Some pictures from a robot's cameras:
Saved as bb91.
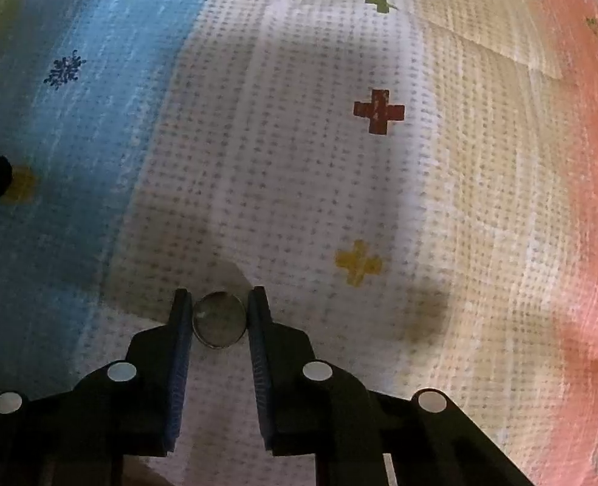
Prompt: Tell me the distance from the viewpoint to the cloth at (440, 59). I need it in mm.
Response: 147

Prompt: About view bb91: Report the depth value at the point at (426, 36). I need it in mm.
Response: 149

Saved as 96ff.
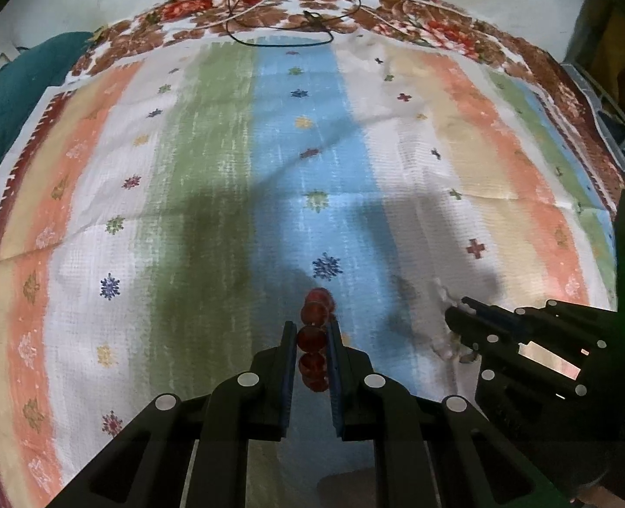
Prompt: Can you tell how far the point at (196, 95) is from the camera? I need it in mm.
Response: 282

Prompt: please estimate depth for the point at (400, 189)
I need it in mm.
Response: 238

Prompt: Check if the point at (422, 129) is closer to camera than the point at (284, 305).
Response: No

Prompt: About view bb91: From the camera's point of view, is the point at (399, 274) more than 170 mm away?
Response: No

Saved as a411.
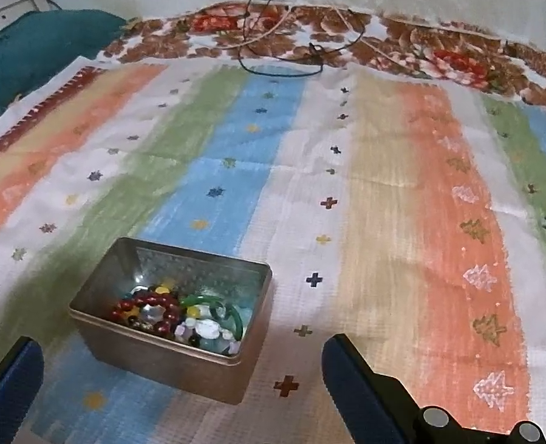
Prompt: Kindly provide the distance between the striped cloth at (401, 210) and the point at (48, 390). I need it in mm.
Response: 416

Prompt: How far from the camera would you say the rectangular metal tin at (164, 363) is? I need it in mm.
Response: 249

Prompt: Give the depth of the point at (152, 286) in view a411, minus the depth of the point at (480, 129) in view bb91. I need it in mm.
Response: 199

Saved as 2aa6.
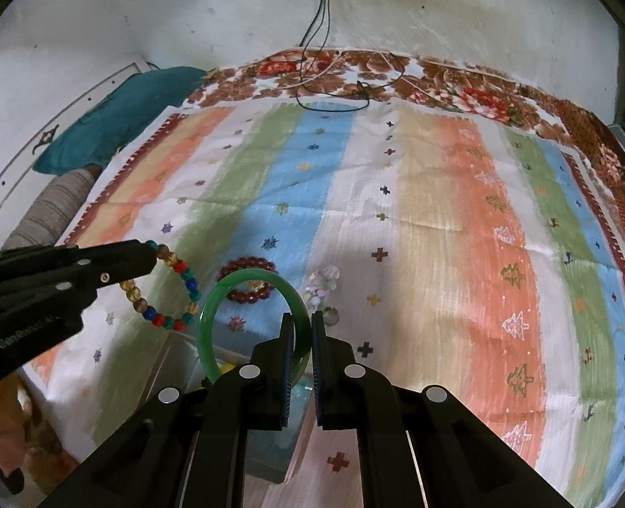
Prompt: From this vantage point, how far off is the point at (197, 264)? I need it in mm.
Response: 329

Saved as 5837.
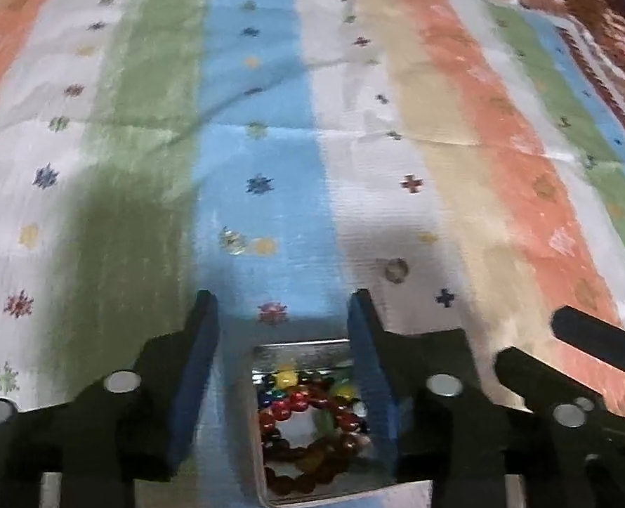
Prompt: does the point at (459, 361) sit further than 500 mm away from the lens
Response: No

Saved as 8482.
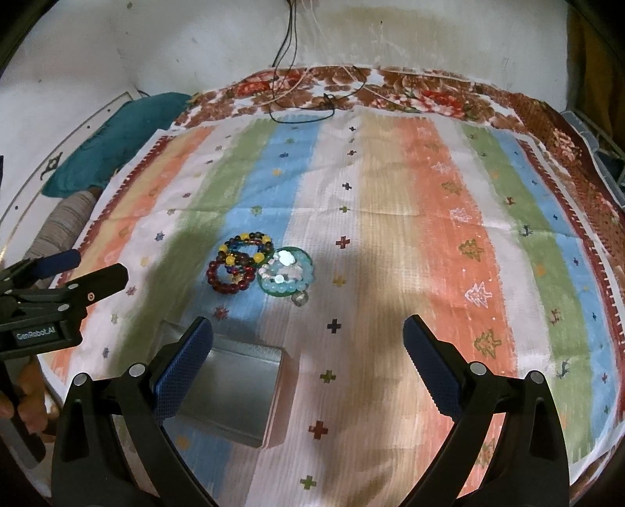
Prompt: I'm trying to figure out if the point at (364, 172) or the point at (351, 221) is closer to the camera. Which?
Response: point at (351, 221)

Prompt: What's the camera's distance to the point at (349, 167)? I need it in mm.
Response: 408

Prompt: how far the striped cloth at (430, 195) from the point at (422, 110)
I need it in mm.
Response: 410

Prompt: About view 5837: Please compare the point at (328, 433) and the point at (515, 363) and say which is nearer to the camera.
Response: point at (515, 363)

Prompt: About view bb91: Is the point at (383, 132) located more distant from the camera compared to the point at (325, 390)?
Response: Yes

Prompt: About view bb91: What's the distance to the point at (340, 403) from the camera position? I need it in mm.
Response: 72

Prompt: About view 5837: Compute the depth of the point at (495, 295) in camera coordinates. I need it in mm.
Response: 360

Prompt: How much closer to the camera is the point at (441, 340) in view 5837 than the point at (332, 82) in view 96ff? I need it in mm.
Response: 46

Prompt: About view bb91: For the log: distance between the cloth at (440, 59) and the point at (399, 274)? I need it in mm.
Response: 98

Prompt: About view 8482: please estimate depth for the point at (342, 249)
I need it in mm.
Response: 313

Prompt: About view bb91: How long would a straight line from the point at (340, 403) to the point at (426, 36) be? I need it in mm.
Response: 157

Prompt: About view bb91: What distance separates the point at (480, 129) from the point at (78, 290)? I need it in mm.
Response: 174

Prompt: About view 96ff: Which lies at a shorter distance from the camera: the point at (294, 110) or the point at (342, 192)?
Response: point at (342, 192)

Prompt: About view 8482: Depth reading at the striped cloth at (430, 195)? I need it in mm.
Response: 355

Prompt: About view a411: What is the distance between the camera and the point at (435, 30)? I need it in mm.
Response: 866

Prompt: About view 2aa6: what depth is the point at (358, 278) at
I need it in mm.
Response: 291

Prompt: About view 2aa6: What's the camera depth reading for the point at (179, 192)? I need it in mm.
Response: 432

